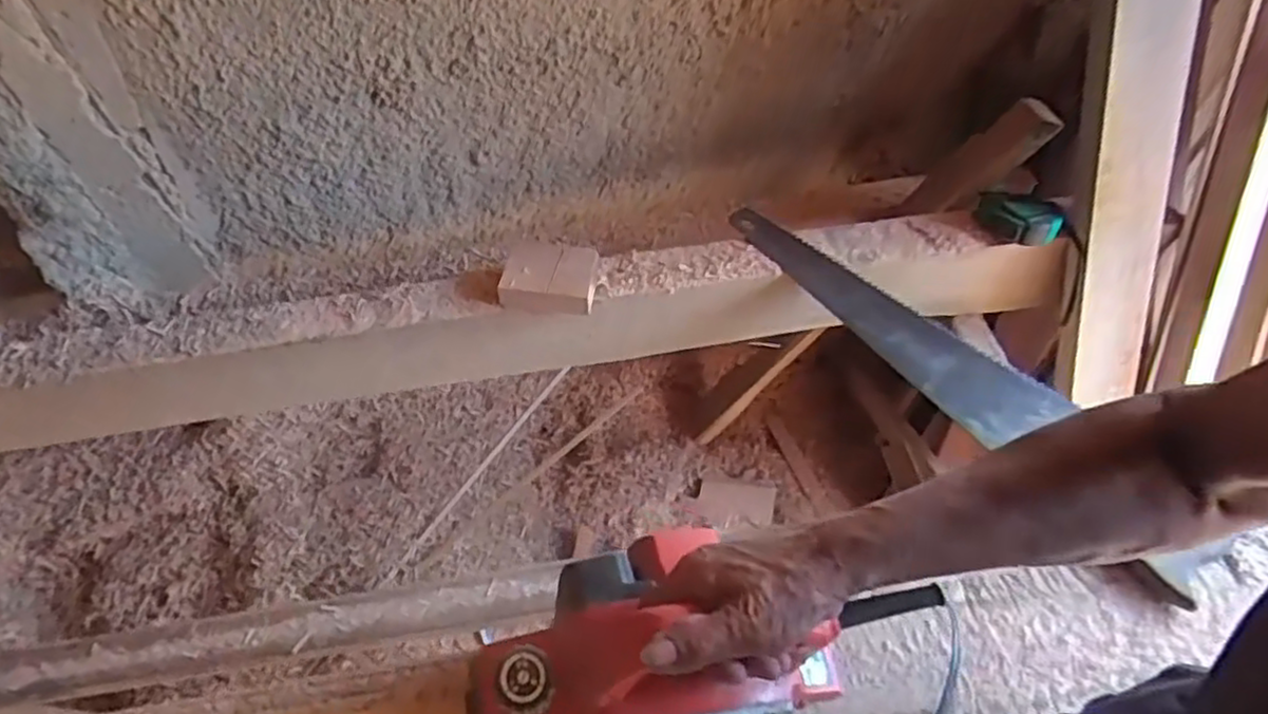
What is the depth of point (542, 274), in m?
0.778
